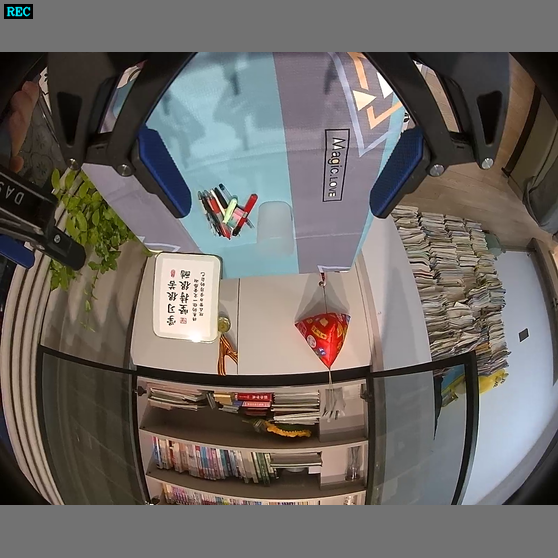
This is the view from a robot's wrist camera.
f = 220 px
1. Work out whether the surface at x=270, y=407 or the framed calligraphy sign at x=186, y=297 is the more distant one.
surface at x=270, y=407
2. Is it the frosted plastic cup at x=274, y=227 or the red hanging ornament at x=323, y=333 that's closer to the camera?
frosted plastic cup
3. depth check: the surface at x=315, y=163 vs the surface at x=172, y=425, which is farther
surface at x=172, y=425
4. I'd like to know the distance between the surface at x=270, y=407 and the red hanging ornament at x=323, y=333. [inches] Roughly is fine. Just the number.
15
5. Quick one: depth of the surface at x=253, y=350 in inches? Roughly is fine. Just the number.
31
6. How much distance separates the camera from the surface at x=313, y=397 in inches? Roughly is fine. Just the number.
30
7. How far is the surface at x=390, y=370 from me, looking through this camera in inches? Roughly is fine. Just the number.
22
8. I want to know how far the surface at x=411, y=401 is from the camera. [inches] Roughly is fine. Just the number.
22
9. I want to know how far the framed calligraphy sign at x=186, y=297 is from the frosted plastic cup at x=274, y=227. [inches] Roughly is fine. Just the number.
13
